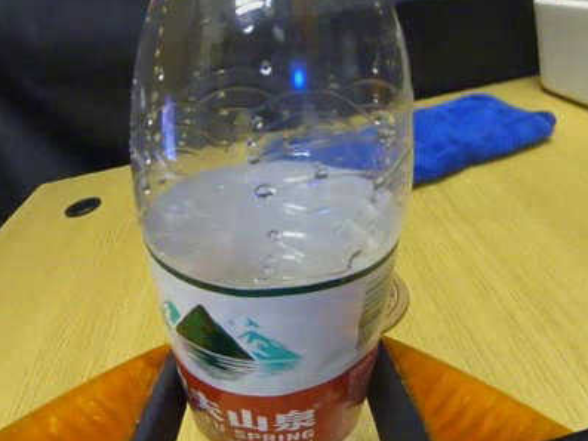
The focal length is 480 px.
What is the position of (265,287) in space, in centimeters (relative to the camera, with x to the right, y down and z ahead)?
(-0.5, 1.5, 9.1)

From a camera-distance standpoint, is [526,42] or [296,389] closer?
[296,389]

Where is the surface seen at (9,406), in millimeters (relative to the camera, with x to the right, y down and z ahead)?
(-198, 159, 270)

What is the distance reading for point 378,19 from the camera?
0.08 meters

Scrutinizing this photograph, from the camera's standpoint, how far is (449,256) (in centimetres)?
34.9

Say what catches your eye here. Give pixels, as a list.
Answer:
- water bottle (271, 207)

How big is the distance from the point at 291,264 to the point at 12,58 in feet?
2.42

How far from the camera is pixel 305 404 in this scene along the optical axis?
0.11m

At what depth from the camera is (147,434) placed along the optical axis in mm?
98

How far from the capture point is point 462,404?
0.10 m

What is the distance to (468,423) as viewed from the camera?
95mm

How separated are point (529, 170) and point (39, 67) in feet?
2.27

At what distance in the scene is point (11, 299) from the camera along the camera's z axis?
39.9 centimetres

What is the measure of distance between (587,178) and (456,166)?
0.14 metres

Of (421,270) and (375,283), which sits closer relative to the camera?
(375,283)

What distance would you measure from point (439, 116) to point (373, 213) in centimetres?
49.5

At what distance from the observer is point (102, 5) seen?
1.905ft
